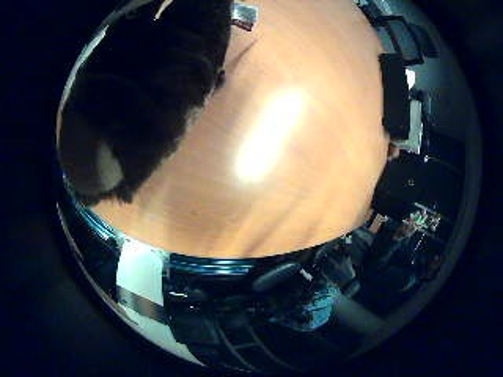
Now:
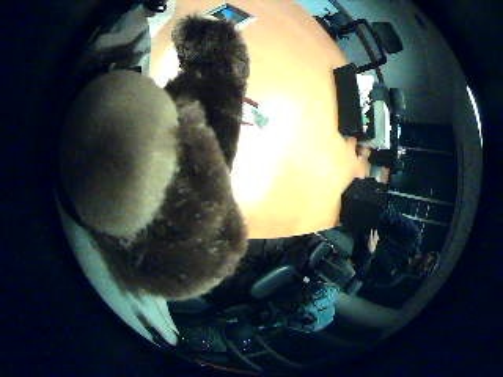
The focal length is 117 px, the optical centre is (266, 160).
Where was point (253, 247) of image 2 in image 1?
hidden
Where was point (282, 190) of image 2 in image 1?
[330, 192]
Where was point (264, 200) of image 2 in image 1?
[310, 206]
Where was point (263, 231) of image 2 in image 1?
[295, 244]
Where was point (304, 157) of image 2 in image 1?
[358, 149]
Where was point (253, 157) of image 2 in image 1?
[311, 139]
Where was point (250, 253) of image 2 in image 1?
hidden
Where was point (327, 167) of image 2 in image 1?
[370, 164]
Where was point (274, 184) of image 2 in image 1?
[325, 183]
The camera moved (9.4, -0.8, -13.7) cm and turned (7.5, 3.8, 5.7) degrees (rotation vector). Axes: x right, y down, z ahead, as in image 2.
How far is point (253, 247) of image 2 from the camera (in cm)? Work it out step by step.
Same point in image 1: hidden, so can't triangulate
Depth by eye ≈ 125.7 cm
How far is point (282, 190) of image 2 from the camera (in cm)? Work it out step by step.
Same point in image 1: (330, 192)
Lens distortion: too large to triangulate
Depth by eye ≈ 39.3 cm
